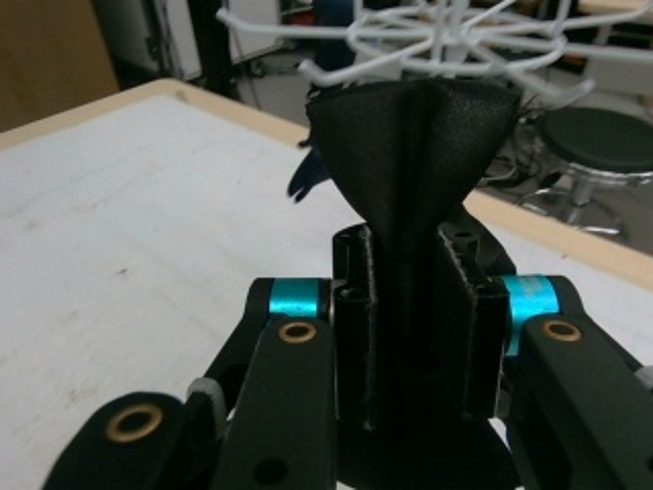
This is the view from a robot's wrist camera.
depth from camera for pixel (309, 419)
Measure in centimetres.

5.3

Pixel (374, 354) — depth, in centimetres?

8.1

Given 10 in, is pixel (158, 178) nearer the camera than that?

No.

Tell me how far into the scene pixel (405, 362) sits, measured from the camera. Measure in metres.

0.093

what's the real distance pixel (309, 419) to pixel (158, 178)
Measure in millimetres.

488

